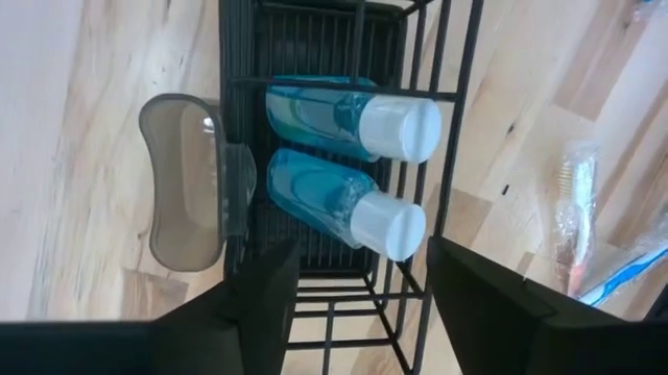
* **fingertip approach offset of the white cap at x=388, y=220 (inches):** 0.6
